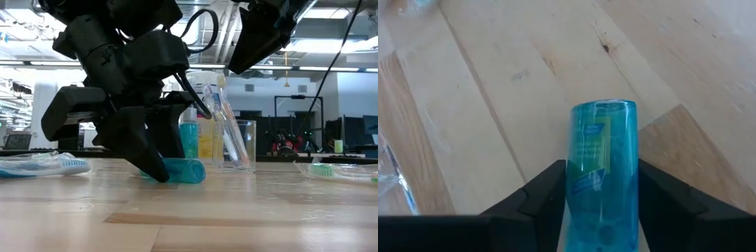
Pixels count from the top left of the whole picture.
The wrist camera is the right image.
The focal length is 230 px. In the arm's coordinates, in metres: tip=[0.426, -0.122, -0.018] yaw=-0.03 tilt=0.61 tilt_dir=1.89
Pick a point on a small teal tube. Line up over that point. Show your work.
Small teal tube: pixel (601, 161)
Spot straight below the gripper: (601, 167)
Offset right in the image: about 0.004 m
Offset up in the image: about 0.001 m
Image right, in the arm's axes = (cos(yaw), sin(yaw)) = (cos(-0.03), sin(-0.03)) = (1.000, -0.030)
Image up, in the arm's axes = (-sin(yaw), cos(yaw)) = (0.030, 1.000)
Move = offset right * image right + offset up * image up = 0.004 * (1.000, -0.030) + 0.001 * (0.030, 1.000) = (0.004, 0.001) m
New position = tip + move = (0.426, -0.122) + (0.004, 0.001) = (0.430, -0.121) m
Length of the move = sqrt(0.004^2 + 0.001^2) = 0.004 m
Lined up before moving (within 0.02 m)? 0.004 < 0.02, so yes
